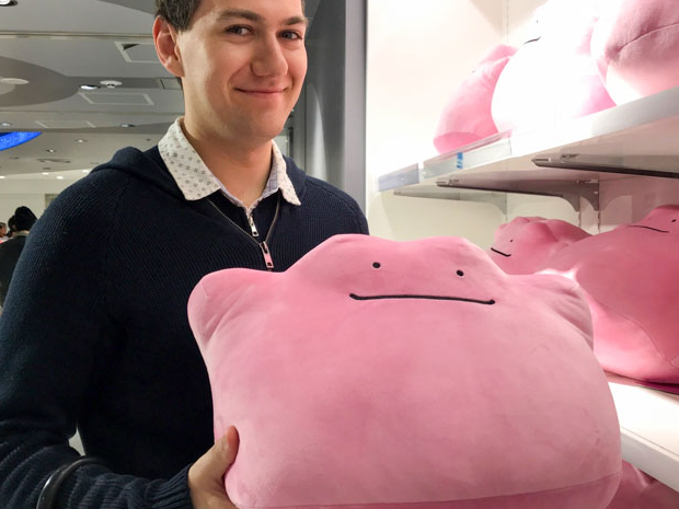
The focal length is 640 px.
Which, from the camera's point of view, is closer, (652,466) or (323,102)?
(652,466)

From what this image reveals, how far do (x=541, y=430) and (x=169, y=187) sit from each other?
1.93 feet

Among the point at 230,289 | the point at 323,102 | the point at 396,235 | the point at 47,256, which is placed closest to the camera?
the point at 230,289

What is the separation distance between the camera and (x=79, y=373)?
789mm

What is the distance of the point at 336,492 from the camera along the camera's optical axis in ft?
1.56

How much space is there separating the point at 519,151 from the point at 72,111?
6267 millimetres

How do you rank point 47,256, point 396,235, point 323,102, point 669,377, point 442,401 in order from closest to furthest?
point 442,401 < point 47,256 < point 669,377 < point 396,235 < point 323,102

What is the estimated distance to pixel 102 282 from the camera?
0.80 m

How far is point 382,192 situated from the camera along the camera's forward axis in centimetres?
212

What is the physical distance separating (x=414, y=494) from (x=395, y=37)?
189 cm

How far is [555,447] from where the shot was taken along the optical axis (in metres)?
0.49

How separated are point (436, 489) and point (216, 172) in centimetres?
60

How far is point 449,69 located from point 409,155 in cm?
31

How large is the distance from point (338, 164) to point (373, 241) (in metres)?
2.05

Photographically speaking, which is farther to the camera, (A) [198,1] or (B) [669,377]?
(B) [669,377]

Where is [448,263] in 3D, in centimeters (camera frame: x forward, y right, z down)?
(59, 10, 1)

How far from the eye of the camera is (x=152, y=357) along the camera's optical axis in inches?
32.0

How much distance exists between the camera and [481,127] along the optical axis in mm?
1593

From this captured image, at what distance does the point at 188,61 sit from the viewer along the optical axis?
0.89m

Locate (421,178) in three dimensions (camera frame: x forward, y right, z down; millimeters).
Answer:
(1549, 194, -181)

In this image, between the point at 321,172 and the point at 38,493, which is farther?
the point at 321,172

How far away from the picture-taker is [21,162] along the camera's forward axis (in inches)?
481

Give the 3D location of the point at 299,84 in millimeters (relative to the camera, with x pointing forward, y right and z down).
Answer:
(950, -60, -252)
